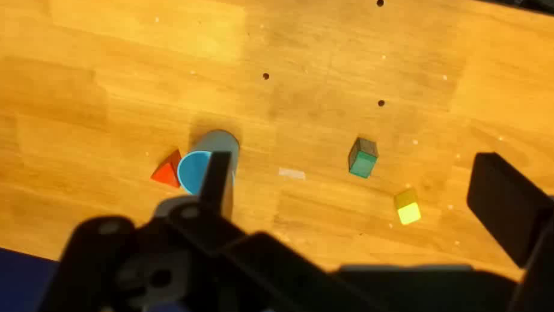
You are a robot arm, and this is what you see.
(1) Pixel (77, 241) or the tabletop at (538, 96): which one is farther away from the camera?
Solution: The tabletop at (538, 96).
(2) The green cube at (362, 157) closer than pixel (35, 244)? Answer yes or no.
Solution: Yes.
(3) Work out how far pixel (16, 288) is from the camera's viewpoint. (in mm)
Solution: Around 1087 mm.
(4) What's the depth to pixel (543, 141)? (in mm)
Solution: Around 584 mm.
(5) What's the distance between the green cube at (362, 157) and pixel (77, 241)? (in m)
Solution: Around 0.512 m.
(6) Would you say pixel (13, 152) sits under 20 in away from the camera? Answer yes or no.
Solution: No.
